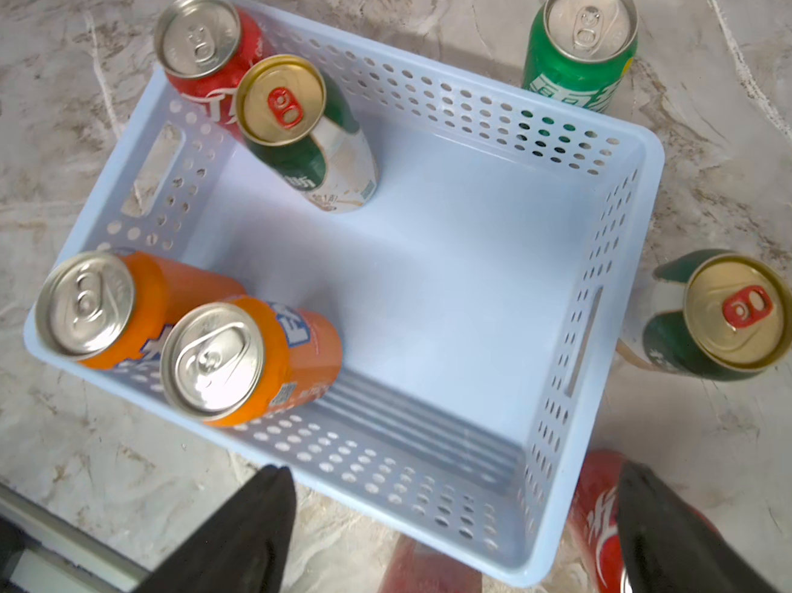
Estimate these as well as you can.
**Question:** What translation of the gripper, in its own frame, lands the fingertips on the bright green can seen at (582, 34), in centimeters? A rough figure will do.
**Answer:** right: 7 cm / up: 9 cm / forward: 20 cm

**Question:** So is the orange can seen at (252, 356) closer to the fingertips, or the red can seen at (207, 37)?
**Answer:** the orange can

